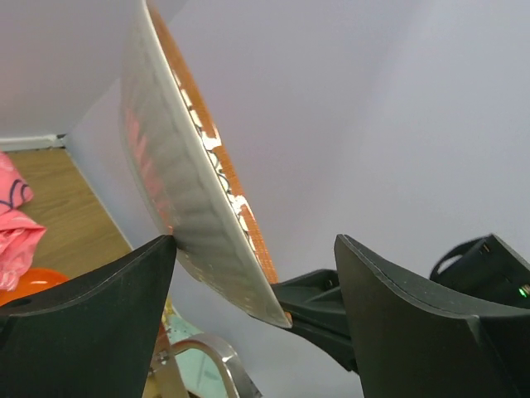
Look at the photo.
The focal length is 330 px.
How far laterally do the gripper fingers have to travel to be aligned with the round glazed plate near (180, 166)?
a. 23 mm right
b. 23 mm left
Answer:
b. 23 mm left
From this vantage point, how far off is the round glazed plate near (180, 166)?
a. 111 mm
b. 57 mm
c. 29 mm
d. 15 mm
Answer:
a. 111 mm
